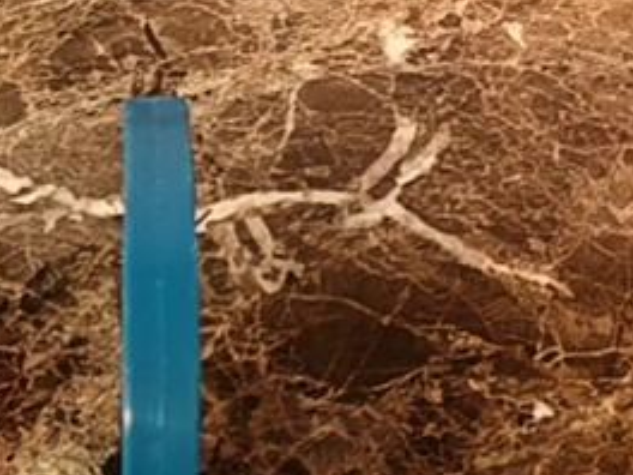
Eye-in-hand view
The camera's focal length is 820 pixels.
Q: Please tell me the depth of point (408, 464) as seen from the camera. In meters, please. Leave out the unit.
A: 0.161
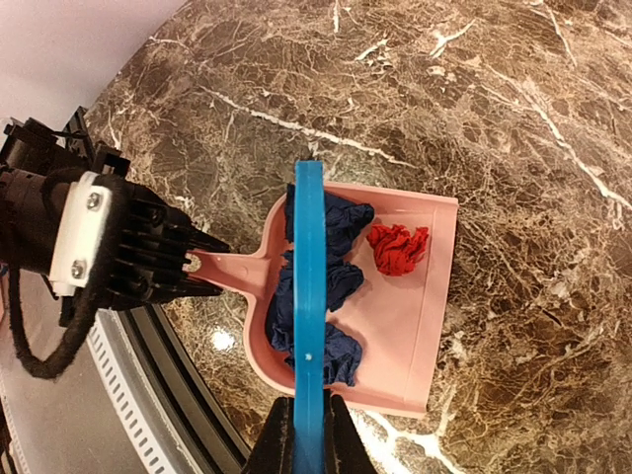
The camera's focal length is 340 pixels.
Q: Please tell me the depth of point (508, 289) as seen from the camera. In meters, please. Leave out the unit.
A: 0.193
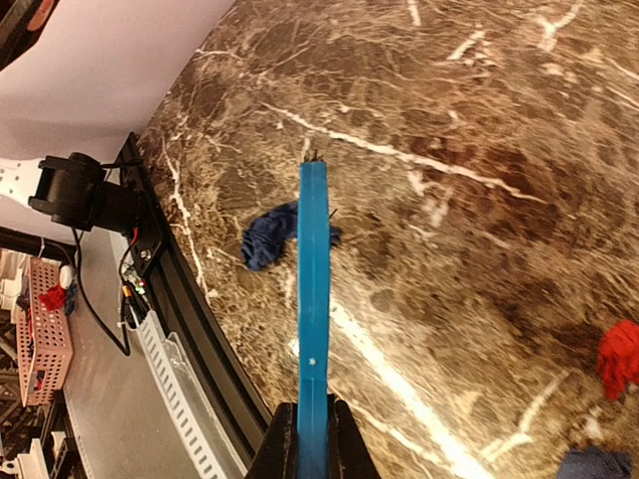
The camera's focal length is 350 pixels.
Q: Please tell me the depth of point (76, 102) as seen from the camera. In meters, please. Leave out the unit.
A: 0.447
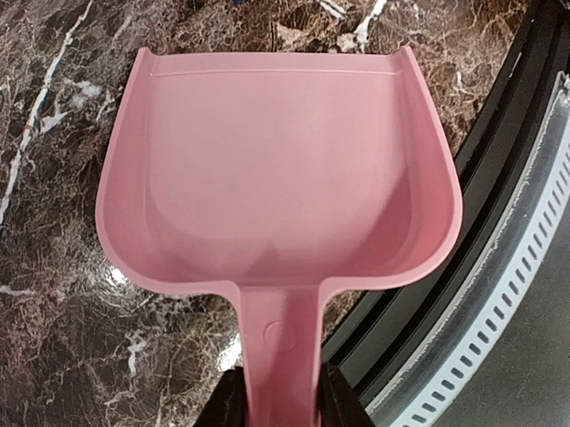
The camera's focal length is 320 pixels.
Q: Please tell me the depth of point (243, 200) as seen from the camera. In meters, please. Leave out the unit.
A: 0.133
